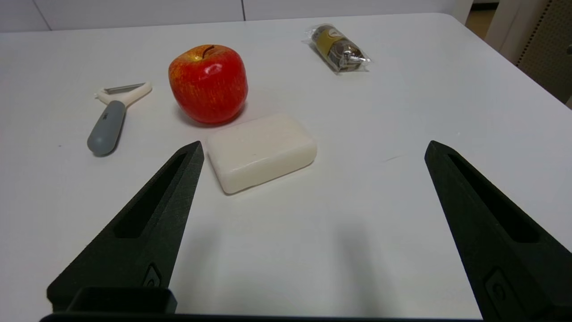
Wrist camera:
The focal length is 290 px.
In the camera's image, would moving the apple straight to the left head it toward the peeler? Answer: Yes
If this picture were rotated 90 degrees clockwise, which of the apple or the white soap bar would be further left? Answer: The white soap bar
If a person has spotted the peeler, is looking leftward in the picture the right advice for finding the white soap bar? Answer: No
